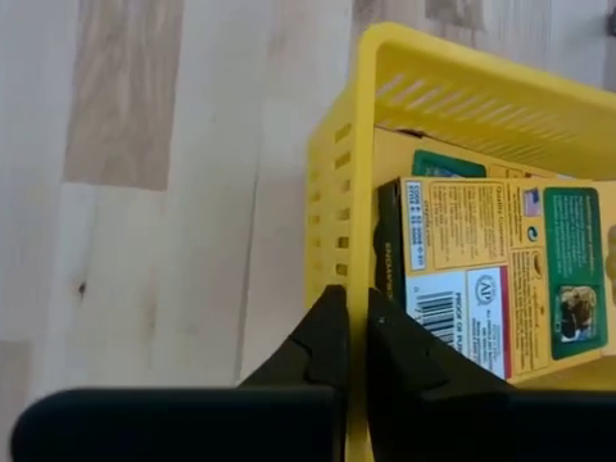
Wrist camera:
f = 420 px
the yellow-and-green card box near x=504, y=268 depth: 5.3 inches
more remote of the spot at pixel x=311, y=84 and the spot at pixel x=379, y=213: The spot at pixel x=311, y=84
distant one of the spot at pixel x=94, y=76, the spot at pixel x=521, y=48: The spot at pixel x=521, y=48
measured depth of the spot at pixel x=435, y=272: 4.8 inches
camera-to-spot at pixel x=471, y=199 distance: 5.2 inches
